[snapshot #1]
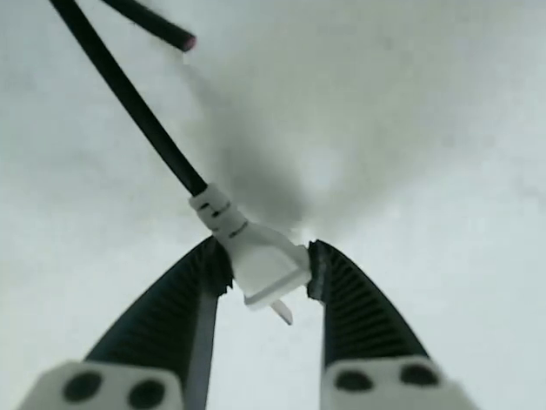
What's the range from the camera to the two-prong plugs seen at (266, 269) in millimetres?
119 mm
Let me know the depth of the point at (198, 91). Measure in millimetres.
119 mm
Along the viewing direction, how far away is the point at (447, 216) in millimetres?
137 mm
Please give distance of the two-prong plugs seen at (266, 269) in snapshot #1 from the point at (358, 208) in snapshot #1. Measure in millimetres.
40 mm
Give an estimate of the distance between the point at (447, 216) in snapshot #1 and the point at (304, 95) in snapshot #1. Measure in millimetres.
65 mm
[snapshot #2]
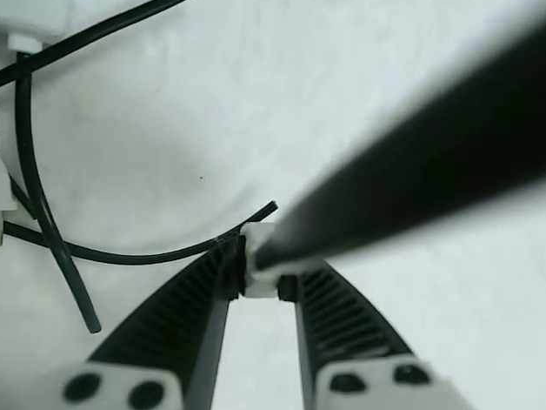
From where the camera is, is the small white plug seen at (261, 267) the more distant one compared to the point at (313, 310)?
Yes
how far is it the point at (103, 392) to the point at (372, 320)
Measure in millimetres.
59 mm
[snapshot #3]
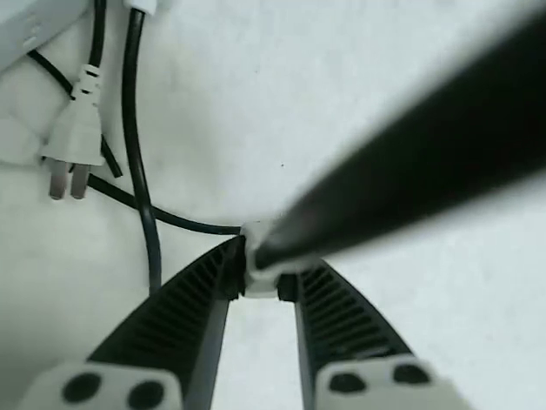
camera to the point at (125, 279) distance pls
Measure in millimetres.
179 mm
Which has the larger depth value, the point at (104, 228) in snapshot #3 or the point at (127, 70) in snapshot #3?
The point at (104, 228) in snapshot #3
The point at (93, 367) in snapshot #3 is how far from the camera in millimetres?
76 mm
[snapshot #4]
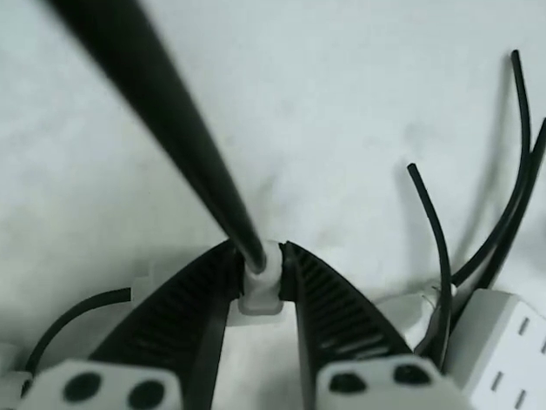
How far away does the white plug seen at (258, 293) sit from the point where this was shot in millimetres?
124 mm
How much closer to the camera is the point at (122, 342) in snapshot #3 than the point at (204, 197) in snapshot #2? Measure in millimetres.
92 mm
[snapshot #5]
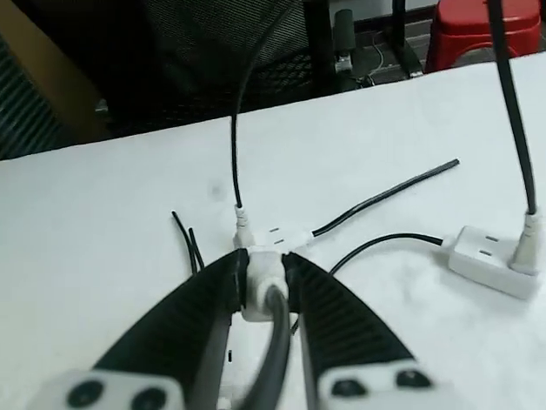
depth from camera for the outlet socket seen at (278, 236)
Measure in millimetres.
300 mm
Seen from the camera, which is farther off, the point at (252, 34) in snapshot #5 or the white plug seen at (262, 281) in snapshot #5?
The point at (252, 34) in snapshot #5
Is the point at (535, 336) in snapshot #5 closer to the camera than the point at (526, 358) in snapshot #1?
No
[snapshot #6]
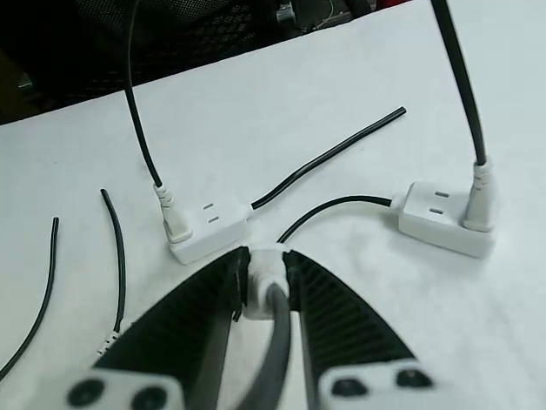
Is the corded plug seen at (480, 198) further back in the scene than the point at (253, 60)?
No
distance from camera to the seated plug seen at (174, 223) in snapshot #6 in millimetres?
230 mm
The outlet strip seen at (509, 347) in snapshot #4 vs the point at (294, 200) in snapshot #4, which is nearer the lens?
The outlet strip seen at (509, 347) in snapshot #4
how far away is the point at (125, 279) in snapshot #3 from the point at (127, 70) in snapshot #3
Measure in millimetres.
90 mm
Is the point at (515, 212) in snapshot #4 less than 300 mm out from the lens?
Yes
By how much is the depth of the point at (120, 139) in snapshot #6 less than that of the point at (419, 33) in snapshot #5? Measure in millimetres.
1418 mm
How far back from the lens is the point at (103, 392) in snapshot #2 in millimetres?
71 mm
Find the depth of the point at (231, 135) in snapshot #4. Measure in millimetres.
179 mm
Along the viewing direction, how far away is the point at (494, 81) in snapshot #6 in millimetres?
290 mm
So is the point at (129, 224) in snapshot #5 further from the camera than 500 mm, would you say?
No
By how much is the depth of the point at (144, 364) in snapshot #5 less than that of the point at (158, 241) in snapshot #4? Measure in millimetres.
83 mm
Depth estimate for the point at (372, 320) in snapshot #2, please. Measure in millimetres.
95 mm
